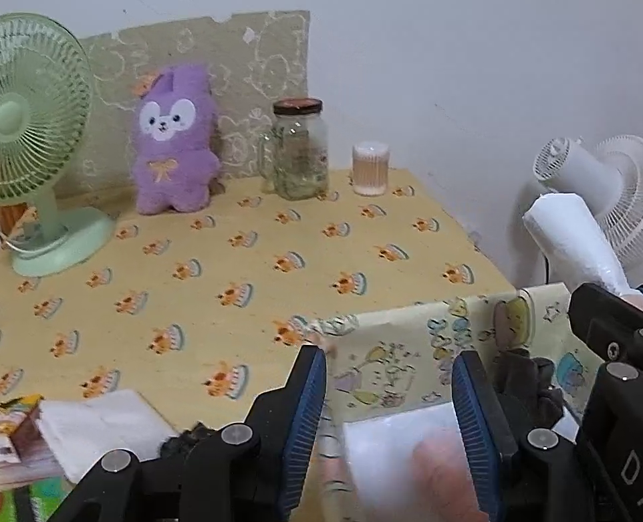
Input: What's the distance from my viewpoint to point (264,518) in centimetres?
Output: 6.6 centimetres
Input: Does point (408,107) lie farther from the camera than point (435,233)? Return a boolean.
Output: true
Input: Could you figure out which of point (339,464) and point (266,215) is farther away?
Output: point (266,215)
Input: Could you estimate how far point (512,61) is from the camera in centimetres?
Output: 64.3 centimetres
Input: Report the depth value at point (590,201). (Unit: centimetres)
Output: 60.3 centimetres
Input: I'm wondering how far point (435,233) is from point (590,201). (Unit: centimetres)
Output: 34.4 centimetres
